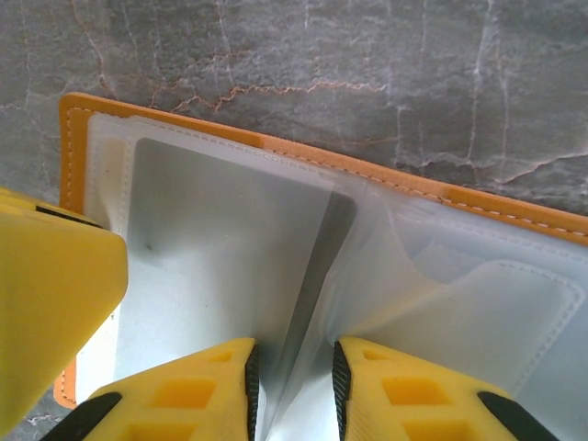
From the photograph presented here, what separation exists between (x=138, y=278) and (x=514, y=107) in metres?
0.10

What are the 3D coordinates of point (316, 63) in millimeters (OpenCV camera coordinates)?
(4, -35, 81)

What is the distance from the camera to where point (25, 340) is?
5.6 centimetres

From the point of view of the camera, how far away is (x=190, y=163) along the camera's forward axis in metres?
0.09

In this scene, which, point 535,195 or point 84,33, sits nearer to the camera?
point 535,195

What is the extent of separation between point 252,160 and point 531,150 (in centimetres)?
5.9

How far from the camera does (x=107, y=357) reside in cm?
11.3

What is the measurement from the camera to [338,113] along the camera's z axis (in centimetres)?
8.2

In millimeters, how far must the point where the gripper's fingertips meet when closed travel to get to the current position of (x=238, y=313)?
19

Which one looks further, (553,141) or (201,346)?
(201,346)

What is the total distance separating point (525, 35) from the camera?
0.224ft

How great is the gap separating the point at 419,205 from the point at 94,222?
84 millimetres

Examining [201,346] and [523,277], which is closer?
[523,277]

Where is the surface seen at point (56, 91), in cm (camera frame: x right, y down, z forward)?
(-7.0, -3.7, 10.4)

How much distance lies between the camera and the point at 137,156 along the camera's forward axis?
0.09 m

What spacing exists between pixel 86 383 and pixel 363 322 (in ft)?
0.32

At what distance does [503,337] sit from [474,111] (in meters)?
0.05

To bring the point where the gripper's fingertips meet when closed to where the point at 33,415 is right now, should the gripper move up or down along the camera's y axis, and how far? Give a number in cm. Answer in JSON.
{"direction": "down", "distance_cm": 4.5}

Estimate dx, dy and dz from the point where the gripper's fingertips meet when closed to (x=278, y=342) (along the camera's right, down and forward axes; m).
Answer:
(-0.005, -0.003, 0.000)

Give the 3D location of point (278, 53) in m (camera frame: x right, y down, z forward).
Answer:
(-0.004, -0.038, 0.083)

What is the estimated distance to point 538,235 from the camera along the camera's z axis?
0.07 meters

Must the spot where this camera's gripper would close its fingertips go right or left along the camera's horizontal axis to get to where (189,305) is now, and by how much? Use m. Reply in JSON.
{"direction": "left", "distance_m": 0.029}

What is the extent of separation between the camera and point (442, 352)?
0.08m

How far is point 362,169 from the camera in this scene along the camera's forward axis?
0.08 meters

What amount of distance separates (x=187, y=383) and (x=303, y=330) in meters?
0.03
